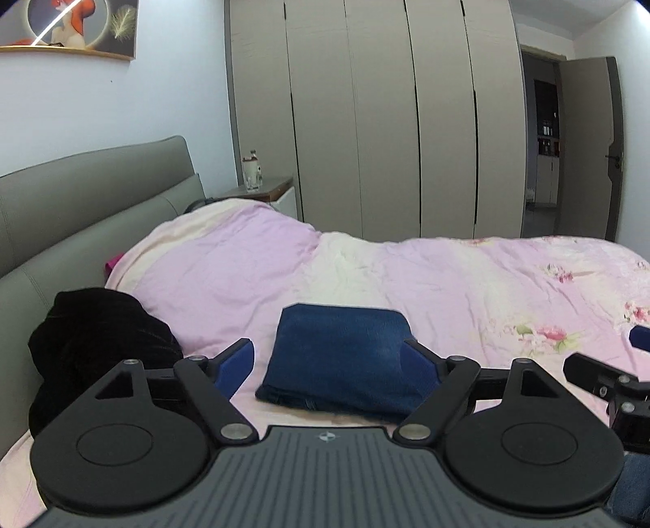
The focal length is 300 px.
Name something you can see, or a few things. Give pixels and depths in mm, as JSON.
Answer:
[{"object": "black garment", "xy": [98, 345], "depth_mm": 373}, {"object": "blue denim pants", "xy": [341, 353], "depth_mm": 493}, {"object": "grey headboard", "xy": [81, 195], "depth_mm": 626}, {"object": "pink bedspread", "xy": [447, 284], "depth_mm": 747}]

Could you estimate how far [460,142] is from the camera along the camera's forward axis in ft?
5.94

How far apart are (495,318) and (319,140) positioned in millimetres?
1788

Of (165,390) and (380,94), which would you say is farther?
(380,94)

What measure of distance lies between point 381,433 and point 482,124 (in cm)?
225.4

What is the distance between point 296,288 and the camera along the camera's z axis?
0.76 metres

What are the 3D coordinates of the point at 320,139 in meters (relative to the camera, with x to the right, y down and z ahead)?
(-0.058, -0.922, 1.978)

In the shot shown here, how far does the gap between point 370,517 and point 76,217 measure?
93.6cm

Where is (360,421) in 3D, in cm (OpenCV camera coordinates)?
(4.9, 23.0, 39.9)

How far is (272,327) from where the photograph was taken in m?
0.62

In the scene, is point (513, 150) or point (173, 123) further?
point (513, 150)

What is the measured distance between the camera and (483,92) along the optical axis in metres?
1.62

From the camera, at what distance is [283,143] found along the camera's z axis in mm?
2030

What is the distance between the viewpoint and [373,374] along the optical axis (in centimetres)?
44.6

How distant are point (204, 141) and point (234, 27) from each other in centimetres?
109.3

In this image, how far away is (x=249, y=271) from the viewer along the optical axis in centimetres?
77.9

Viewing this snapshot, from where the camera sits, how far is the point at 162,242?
2.487ft

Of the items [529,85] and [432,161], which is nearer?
[432,161]
